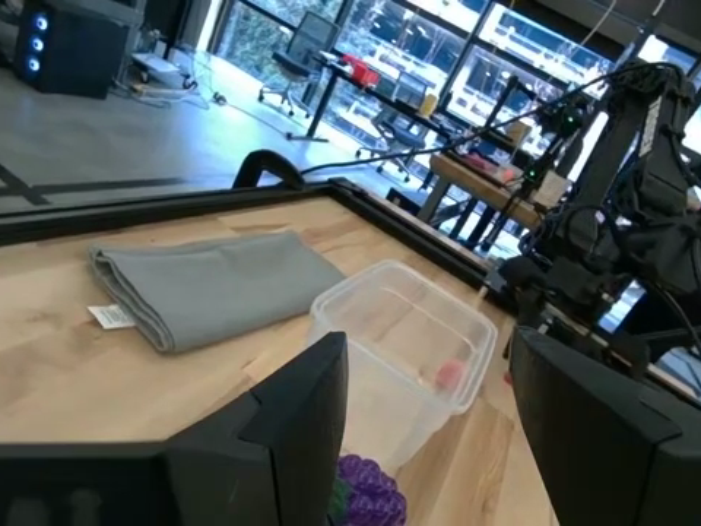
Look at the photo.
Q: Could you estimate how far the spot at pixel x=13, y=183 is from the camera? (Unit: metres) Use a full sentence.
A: From the lens, the spot at pixel x=13, y=183 is about 1.95 meters away.
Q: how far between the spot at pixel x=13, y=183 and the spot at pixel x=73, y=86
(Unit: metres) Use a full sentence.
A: The spot at pixel x=73, y=86 lies at a distance from the spot at pixel x=13, y=183 of about 1.30 meters.
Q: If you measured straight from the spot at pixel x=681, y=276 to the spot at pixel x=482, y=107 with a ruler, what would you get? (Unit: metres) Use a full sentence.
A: The Euclidean distance from the spot at pixel x=681, y=276 to the spot at pixel x=482, y=107 measures 3.59 meters.
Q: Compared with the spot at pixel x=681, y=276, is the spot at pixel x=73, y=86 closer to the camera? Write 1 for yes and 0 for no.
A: 0
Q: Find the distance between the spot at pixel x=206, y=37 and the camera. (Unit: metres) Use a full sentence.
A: The camera depth at the spot at pixel x=206, y=37 is 4.33 meters.
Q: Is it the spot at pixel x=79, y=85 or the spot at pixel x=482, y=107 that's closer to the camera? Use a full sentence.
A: Between the spot at pixel x=79, y=85 and the spot at pixel x=482, y=107, the one that comes first in depth is the spot at pixel x=79, y=85.
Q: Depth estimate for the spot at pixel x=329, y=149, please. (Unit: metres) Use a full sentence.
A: From the lens, the spot at pixel x=329, y=149 is about 4.08 meters away.
